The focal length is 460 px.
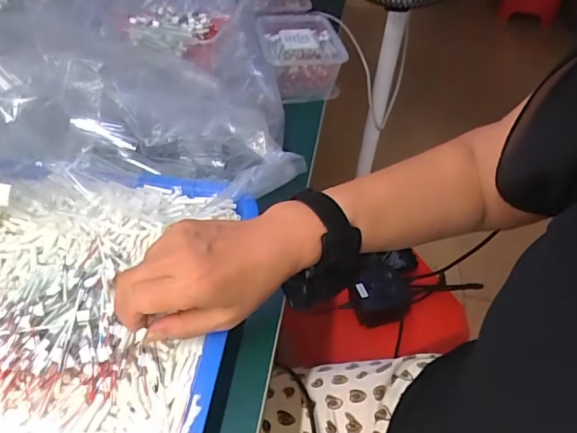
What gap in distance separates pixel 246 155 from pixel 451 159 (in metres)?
0.221

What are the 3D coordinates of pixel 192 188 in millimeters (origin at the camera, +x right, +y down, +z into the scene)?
(-101, -29, 487)

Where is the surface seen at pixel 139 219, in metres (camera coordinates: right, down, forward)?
(-0.145, 0.002, 0.449)

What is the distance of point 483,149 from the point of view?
0.396 metres

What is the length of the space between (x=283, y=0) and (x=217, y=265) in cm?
57.3

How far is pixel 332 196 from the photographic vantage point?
0.388m

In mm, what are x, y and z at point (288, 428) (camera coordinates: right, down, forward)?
(0, 223, 490)

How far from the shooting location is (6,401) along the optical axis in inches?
12.46

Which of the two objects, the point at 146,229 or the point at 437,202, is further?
the point at 146,229

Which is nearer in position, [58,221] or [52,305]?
[52,305]

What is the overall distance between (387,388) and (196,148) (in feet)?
1.092

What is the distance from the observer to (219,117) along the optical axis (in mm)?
473

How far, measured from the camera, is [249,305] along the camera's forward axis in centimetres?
33.9

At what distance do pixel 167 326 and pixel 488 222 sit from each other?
296 millimetres

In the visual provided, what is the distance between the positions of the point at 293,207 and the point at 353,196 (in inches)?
2.10

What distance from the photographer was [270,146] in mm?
482

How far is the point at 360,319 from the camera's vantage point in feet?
2.281

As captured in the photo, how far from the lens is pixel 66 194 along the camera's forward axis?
463mm

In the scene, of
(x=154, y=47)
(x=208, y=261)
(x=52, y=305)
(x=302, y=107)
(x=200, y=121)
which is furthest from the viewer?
(x=302, y=107)

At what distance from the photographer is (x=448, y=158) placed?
0.404m

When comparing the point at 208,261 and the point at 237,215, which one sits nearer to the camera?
the point at 208,261

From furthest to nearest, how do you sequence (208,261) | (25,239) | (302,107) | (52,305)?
(302,107)
(25,239)
(52,305)
(208,261)

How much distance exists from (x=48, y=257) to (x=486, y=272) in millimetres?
657
